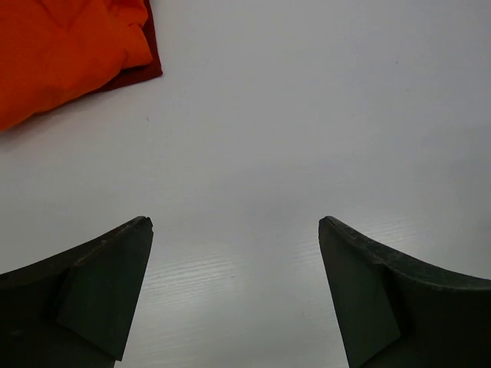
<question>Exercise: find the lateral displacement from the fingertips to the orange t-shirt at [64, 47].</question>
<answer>left: 22.1 centimetres</answer>
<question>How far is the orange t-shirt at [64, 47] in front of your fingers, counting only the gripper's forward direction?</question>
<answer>about 28.6 centimetres</answer>
